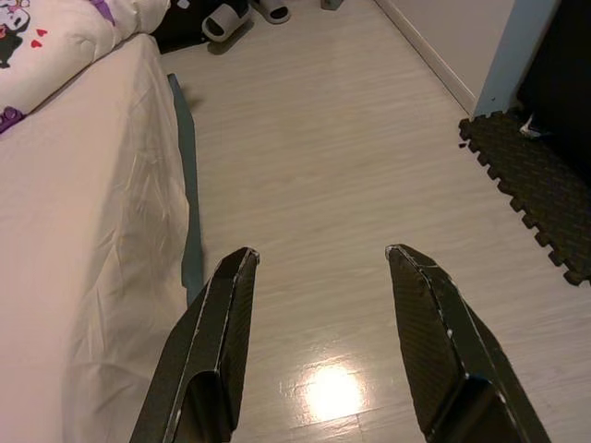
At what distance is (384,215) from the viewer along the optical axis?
3.350ft

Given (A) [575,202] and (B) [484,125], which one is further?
(B) [484,125]

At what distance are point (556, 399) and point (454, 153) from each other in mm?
660

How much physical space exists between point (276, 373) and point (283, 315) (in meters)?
0.129

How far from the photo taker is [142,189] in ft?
2.210

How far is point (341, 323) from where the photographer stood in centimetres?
87.4

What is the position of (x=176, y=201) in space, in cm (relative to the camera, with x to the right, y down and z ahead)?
(-24.9, -3.9, 81.5)

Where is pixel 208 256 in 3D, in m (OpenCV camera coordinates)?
(-0.227, 0.093, 1.013)

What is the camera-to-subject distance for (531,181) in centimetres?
100.3

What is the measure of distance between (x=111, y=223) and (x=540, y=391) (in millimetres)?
843

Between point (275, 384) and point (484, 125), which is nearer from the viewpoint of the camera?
point (275, 384)

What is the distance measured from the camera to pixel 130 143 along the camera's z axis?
708 mm

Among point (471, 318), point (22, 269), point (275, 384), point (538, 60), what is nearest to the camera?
point (471, 318)

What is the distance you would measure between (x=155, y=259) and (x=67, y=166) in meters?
0.220

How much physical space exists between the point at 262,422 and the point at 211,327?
2.649 ft

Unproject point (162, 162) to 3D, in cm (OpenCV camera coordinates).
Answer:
(-27.7, -12.1, 81.3)

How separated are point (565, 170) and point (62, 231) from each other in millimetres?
1140

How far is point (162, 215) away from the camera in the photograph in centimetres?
72.0

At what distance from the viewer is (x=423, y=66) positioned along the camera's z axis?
1.386m

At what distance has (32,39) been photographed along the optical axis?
83.2cm

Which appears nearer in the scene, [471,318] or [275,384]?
[471,318]

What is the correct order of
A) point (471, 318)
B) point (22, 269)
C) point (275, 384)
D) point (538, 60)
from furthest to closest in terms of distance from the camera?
point (538, 60)
point (275, 384)
point (22, 269)
point (471, 318)

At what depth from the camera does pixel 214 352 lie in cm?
7.1
